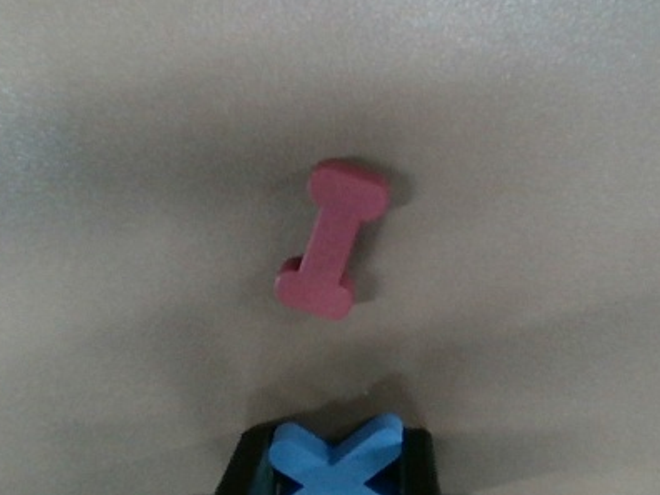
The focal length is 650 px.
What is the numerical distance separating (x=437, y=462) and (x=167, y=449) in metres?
0.064

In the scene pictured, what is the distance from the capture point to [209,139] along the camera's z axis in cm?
13.3

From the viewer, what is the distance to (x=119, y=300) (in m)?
0.146

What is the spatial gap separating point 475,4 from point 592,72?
0.027 metres

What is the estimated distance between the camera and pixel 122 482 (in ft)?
0.527

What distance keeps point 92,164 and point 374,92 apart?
6.0 cm

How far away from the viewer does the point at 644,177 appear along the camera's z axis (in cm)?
12.7

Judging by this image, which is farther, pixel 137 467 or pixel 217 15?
pixel 137 467

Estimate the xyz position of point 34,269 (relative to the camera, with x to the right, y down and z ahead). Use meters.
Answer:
(-0.064, 0.005, 0.145)

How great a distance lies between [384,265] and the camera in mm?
138

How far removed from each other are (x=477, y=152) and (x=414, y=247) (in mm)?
24

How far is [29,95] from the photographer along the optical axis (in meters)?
0.133

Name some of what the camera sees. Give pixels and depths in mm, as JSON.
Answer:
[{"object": "blue X-shaped letter", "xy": [335, 475], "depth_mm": 147}]

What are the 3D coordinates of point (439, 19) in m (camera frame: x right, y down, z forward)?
(0.021, -0.044, 0.121)

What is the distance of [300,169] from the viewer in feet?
0.436

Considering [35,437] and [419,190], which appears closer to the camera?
[419,190]

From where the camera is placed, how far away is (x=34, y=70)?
132 millimetres
